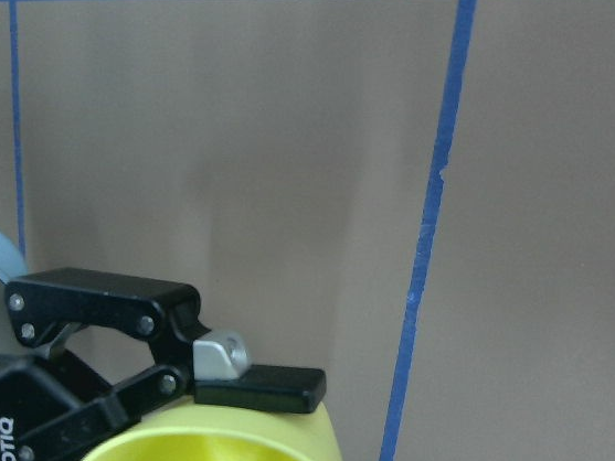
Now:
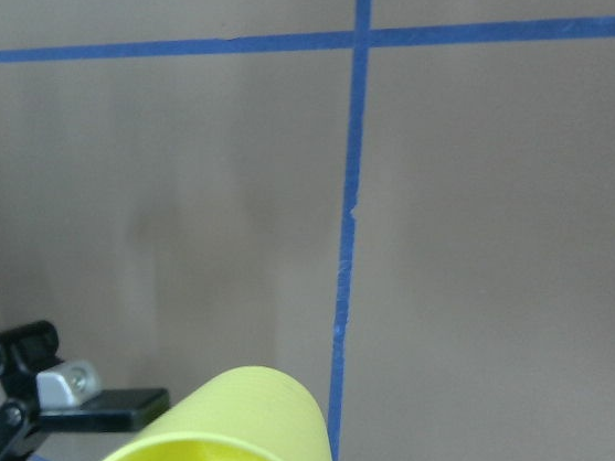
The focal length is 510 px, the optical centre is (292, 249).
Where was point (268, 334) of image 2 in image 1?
[334, 298]
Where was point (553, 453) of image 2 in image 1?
out of view
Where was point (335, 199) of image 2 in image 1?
[422, 158]
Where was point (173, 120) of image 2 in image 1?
[249, 67]
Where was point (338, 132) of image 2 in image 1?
[433, 86]
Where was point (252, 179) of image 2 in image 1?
[331, 133]
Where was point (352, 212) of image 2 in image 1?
[441, 173]
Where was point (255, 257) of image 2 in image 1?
[327, 216]
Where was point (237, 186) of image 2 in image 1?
[314, 140]
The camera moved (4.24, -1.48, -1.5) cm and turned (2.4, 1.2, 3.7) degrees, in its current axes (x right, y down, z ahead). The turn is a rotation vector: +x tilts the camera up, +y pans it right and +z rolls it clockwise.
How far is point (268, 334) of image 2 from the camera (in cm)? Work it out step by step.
Match in image 1: (334, 298)
Lens distortion: small
Corrected for the turn = (334, 298) rotated by (-2.4, -1.2, -3.7) degrees = (327, 317)
Disparity in x = 327 - 268 = 59 px
Pixels from centre = 327 - 292 = 35 px
Depth = (focal length * move right - pixels from centre * move ahead) / disparity = (510 * 4.24 - 35 * (-1.5)) / 59 = (2162.4 - (-52.5)) / 59 = 2214.9 / 59 = 37.5 cm
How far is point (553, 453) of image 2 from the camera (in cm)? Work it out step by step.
Match in image 1: out of view, so can't triangulate
Depth by eye ≈ 30.2 cm
